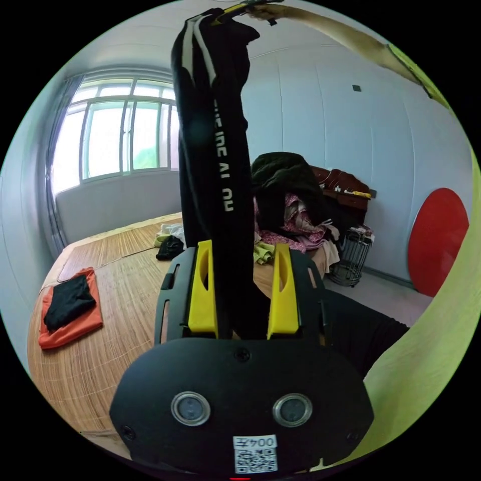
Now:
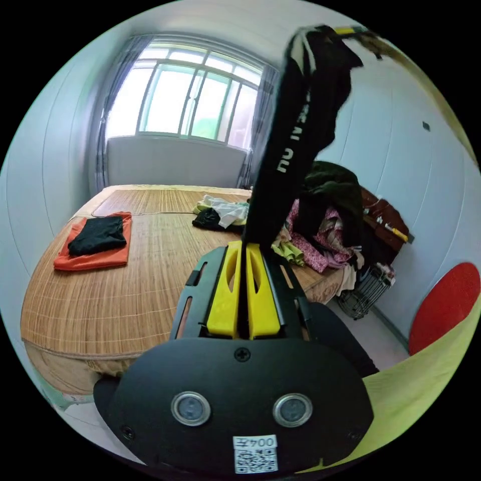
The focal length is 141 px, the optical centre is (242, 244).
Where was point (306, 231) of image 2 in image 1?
[273, 225]
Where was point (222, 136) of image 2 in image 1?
[164, 161]
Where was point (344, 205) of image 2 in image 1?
[300, 186]
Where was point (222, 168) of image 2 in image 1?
[173, 193]
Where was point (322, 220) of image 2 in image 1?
[284, 209]
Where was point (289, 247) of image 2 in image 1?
[263, 247]
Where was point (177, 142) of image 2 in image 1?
[121, 180]
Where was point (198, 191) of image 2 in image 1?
[155, 223]
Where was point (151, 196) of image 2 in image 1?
[109, 243]
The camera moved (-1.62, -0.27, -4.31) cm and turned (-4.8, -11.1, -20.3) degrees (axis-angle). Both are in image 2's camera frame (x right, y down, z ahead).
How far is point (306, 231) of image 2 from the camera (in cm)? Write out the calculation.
In image 1: (273, 225)
Lens distortion: too large to triangulate
Depth by eye ≈ 76.0 cm
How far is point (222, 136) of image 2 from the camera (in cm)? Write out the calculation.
In image 1: (164, 161)
Lens distortion: too large to triangulate
Depth by eye ≈ 209.6 cm
